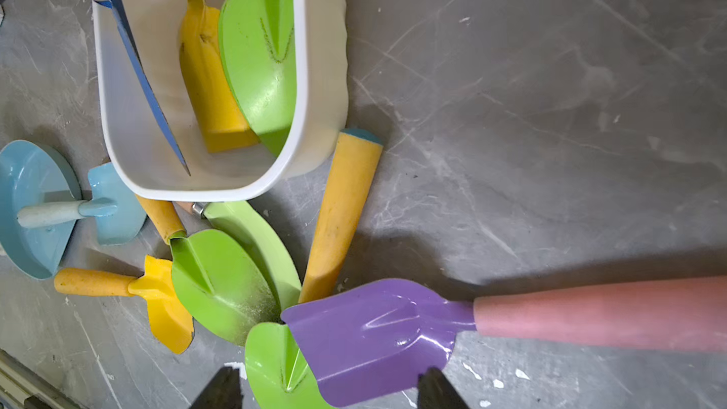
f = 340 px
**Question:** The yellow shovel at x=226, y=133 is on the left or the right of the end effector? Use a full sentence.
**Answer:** With respect to the fingers, the yellow shovel at x=226, y=133 is located on the left.

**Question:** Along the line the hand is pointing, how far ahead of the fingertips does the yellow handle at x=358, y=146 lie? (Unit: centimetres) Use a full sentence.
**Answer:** Along where the gripper points, the separation between its tips and the yellow handle at x=358, y=146 is 11.0 centimetres.

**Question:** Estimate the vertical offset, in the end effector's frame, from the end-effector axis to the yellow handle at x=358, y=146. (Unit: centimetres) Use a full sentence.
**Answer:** The gripper's vertical error to the yellow handle at x=358, y=146, expressed in its own frame, is 2.6 centimetres up.

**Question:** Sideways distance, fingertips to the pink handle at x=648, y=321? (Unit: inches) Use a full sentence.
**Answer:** The lateral shift required before the jaws line up with the pink handle at x=648, y=321 is 4.9 inches right.

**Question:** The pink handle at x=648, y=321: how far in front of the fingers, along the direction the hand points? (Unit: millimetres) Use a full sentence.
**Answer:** To be level with the pink handle at x=648, y=321, the gripper must still advance 34 millimetres.

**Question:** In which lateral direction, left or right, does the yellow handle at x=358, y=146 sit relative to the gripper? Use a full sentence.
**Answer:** The lateral correction needed for the yellow handle at x=358, y=146 is to the right.

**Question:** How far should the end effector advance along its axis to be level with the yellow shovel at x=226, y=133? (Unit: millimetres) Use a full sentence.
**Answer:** The forward offset of the yellow shovel at x=226, y=133 from the gripper's fingertips along the gripper's axis is 171 millimetres.

